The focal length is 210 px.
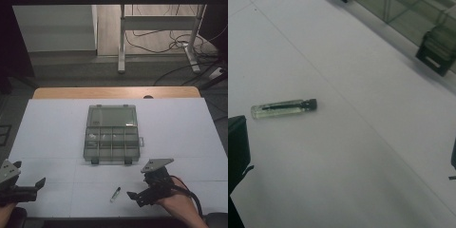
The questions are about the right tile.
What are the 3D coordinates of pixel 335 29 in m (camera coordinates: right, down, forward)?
(-0.006, -0.080, 0.195)

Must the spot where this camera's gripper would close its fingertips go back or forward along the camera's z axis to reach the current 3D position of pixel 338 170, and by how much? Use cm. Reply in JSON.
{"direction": "forward", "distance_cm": 2.9}

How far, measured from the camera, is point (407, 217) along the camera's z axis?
0.13m

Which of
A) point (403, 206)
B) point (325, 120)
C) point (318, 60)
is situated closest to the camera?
point (403, 206)

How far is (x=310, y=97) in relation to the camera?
0.17 m

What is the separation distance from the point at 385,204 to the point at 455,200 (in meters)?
0.04

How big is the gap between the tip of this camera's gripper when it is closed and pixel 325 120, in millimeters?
48

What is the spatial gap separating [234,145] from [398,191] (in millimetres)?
103

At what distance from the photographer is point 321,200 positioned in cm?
13.5

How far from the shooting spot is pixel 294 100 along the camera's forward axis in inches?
6.26

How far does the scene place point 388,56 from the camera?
0.18 metres

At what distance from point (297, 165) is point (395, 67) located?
0.357 ft

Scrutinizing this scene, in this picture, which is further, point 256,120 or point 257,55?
point 257,55

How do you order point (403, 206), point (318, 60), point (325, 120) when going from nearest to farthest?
point (403, 206), point (325, 120), point (318, 60)

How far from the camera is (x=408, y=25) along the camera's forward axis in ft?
0.55

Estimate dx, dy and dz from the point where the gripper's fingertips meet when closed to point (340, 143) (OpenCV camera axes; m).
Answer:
(-0.003, 0.013, 0.036)

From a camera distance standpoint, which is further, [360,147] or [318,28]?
[318,28]

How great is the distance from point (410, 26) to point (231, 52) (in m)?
0.17

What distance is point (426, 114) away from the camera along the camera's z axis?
0.15 metres

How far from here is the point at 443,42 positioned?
14.0 cm

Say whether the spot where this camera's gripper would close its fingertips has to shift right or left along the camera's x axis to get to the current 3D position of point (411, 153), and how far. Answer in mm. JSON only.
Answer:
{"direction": "right", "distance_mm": 45}

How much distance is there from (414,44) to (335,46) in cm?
6.8

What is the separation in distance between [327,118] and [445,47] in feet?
0.31

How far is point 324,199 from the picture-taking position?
0.14 metres

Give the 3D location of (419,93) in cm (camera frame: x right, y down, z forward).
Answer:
(5.8, -1.6, 16.0)

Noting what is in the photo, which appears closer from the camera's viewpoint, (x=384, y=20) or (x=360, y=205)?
(x=360, y=205)

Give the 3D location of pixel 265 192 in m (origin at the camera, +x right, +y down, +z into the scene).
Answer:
(-0.053, 0.054, 0.139)
